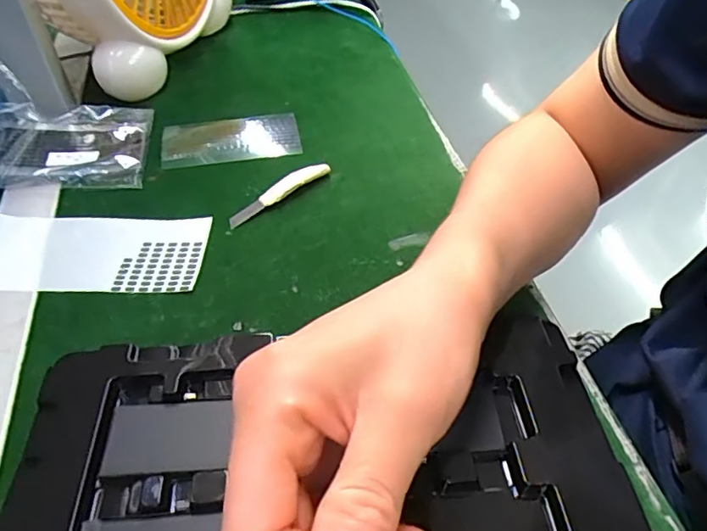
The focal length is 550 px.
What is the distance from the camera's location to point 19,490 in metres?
0.252

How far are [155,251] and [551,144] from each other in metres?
0.258

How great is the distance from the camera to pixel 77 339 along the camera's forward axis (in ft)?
1.002

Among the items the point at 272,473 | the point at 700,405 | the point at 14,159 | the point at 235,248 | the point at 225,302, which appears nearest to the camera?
the point at 272,473

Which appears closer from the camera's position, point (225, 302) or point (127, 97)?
point (225, 302)

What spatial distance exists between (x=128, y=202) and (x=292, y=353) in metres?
0.273

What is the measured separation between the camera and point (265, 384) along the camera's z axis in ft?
0.504

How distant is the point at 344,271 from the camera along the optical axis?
1.127ft

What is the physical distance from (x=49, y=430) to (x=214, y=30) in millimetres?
466

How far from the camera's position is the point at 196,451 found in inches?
10.05

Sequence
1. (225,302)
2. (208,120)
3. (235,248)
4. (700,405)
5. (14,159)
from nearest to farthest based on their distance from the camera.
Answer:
(700,405)
(225,302)
(235,248)
(14,159)
(208,120)

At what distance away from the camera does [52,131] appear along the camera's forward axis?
0.420 m

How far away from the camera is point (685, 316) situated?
1.055ft

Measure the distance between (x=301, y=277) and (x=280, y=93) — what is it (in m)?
0.223

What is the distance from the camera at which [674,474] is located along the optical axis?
0.284 metres

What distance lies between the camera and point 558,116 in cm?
35.8

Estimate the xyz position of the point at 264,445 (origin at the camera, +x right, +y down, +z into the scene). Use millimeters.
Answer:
(-24, 49, 147)

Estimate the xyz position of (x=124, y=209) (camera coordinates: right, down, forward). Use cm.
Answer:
(-15.9, -3.9, 38.0)

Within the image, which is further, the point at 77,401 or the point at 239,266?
the point at 239,266

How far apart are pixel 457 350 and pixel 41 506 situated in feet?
0.671

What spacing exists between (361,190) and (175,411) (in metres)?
0.205

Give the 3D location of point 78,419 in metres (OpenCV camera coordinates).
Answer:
(-0.133, 0.075, 0.265)
